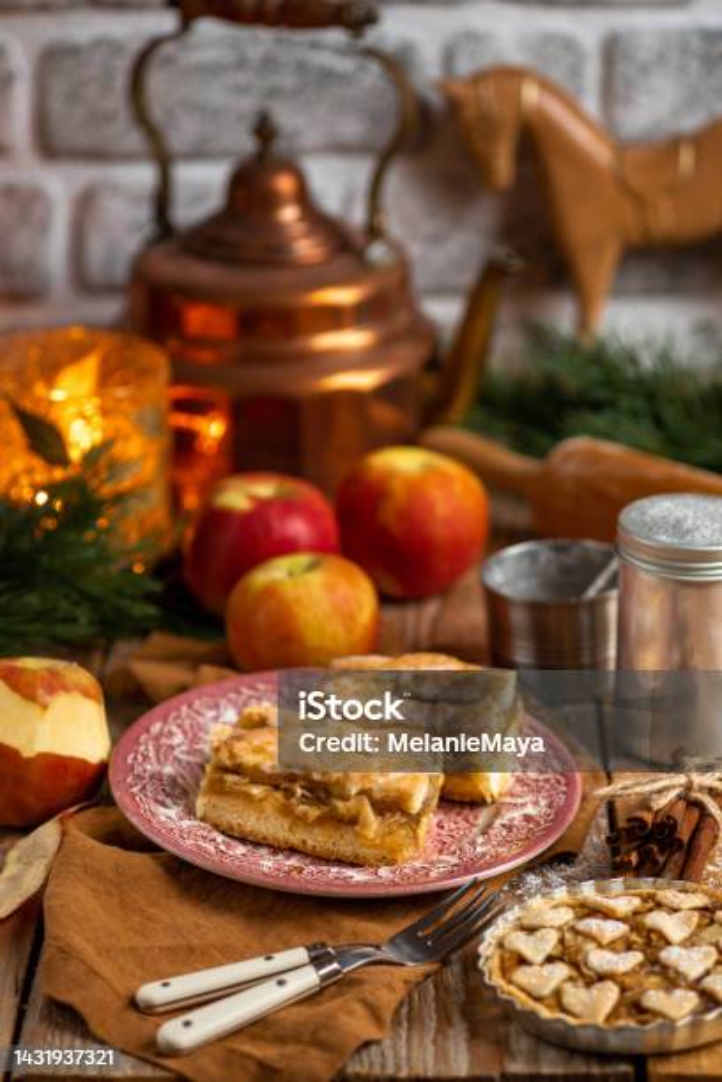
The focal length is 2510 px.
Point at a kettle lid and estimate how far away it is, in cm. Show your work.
Position in the image: (268, 214)
Opposite edges: (188, 230), (349, 232)
Size in pixels = sqrt((349 - 188)**2 + (232 - 230)**2) = 161 px
Real size ~ 9.2 cm
Distance = focal length * real size / size in pixels = 2510 * 9.2 / 161 = 143.4 cm
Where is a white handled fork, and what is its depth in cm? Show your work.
Position in the image: (310, 973)
Opposite edges: (158, 1033), (501, 906)
Size in pixels = sqrt((501 - 158)**2 + (1033 - 906)**2) = 366 px
Real size ~ 14.4 cm
Distance = focal length * real size / size in pixels = 2510 * 14.4 / 366 = 98.8 cm
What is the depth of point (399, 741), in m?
1.088
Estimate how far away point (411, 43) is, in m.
1.582
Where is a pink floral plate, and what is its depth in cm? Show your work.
Position in the image: (443, 863)
Opposite edges: (110, 778), (556, 838)
Size in pixels = sqrt((556 - 110)**2 + (838 - 778)**2) = 450 px
Real size ~ 19.5 cm
Distance = focal length * real size / size in pixels = 2510 * 19.5 / 450 = 108.8 cm
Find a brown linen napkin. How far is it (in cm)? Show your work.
Position in the image: (213, 927)
Opposite edges: (48, 927), (420, 980)
Size in pixels = sqrt((420 - 48)**2 + (980 - 927)**2) = 376 px
Real size ~ 15.3 cm
Distance = focal length * real size / size in pixels = 2510 * 15.3 / 376 = 102.1 cm
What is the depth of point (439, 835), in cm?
107.9
